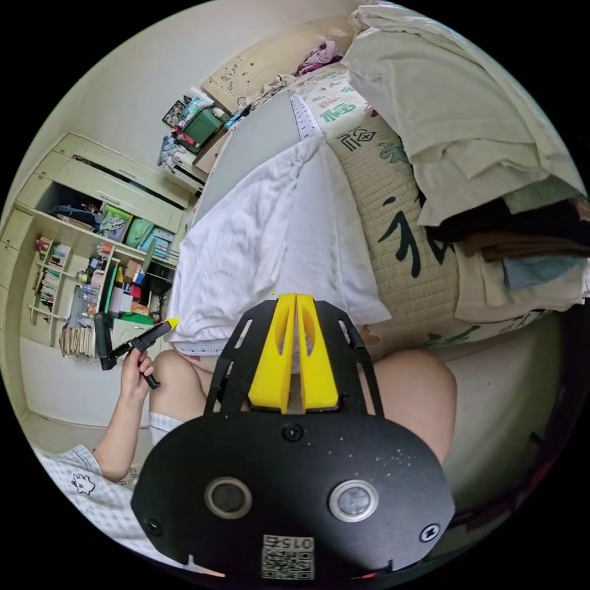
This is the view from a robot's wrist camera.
**Question:** Let me know the depth of pixel (440, 254).
**Answer:** It's 0.142 metres away.

**Question:** Let me know the depth of pixel (279, 222).
**Answer:** It's 0.230 metres away.

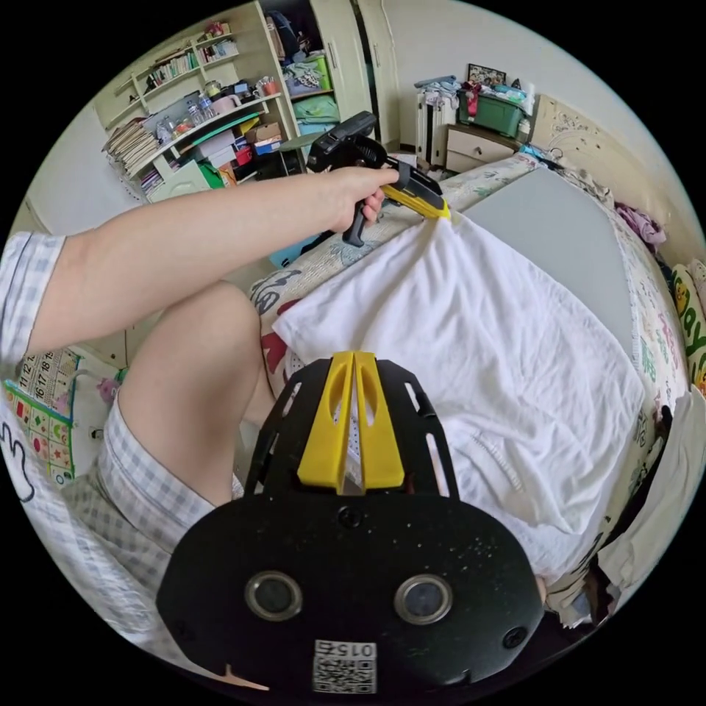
**Question:** Let me know the depth of pixel (384, 426).
**Answer:** It's 0.074 metres away.

**Question:** Let me know the depth of pixel (487, 381).
**Answer:** It's 0.196 metres away.

